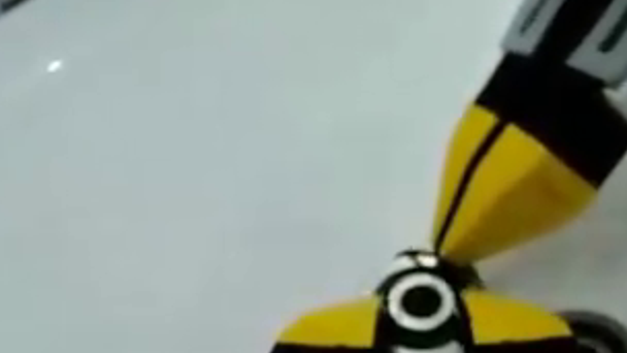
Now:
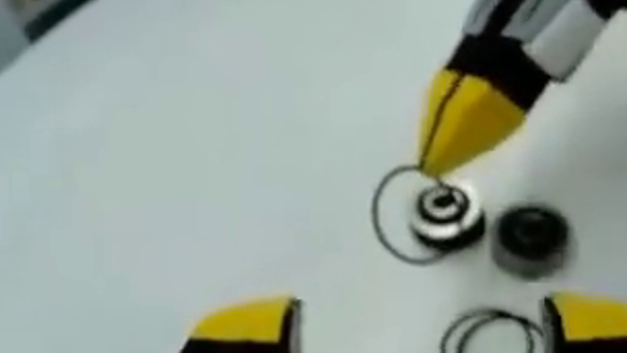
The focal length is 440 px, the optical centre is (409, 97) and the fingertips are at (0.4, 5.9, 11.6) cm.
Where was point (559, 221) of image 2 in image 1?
[626, 344]
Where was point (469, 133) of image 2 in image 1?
[510, 211]
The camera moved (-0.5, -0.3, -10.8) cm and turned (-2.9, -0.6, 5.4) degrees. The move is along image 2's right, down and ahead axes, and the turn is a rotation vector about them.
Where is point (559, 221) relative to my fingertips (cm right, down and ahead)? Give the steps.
Same point in image 1: (626, 344)
Lens distortion: too large to triangulate
Estimated depth: about 21.5 cm
Right of the camera: about 7.9 cm
Down from the camera: about 6.5 cm
From the fingertips = (right, down, depth) - fingertips = (7.9, 6.5, 21.5) - (0.4, 5.9, 11.6) = (7.5, 0.6, 9.9) cm
Would the fingertips close on that exact spot? no
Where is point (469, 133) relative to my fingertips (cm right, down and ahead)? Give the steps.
Same point in image 1: (510, 211)
Lens distortion: small
With the camera's turn undone = (510, 211) rotated by (2.9, 0.6, -5.4) degrees = (523, 178)
Parallax in x = 523 - 469 = 54 px
Pixels from centre = 523 - 409 = 114 px
Depth = (focal length * move right - pixels from centre * move ahead) / parallax = (440 * (-0.5) - 114 * (-10.8)) / 54 = (-220 - (-1231.2)) / 54 = 1011.2 / 54 = 18.7 cm
Right of the camera = (x - centre x) * depth / focal length = (469 - 409) * 18.7 / 440 = 2.5 cm
Down from the camera = (y - centre y) * depth / focal length = (133 - 97) * 18.7 / 440 = 1.5 cm
From the fingertips = (right, down, depth) - fingertips = (2.5, 1.5, 18.7) - (0.4, 5.9, 11.6) = (2.1, -4.4, 7.1) cm
Would the fingertips close on that exact spot? no
